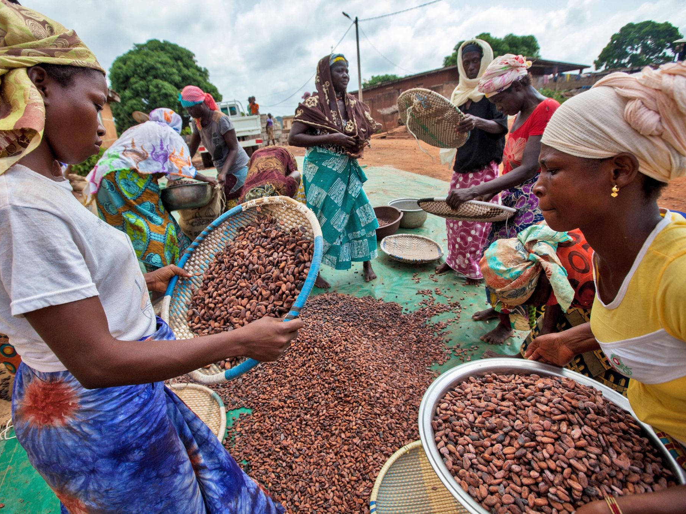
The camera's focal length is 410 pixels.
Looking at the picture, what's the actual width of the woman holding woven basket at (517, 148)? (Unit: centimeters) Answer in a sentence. In reality, the woman holding woven basket at (517, 148) is 52.2 cm wide.
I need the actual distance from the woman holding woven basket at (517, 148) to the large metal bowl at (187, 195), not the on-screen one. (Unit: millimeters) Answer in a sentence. Measured point to point, the woman holding woven basket at (517, 148) and the large metal bowl at (187, 195) are 2161 mm apart.
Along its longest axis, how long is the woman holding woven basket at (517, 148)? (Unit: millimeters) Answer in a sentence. Based on the photo, the length of the woman holding woven basket at (517, 148) is estimated at 1475 mm.
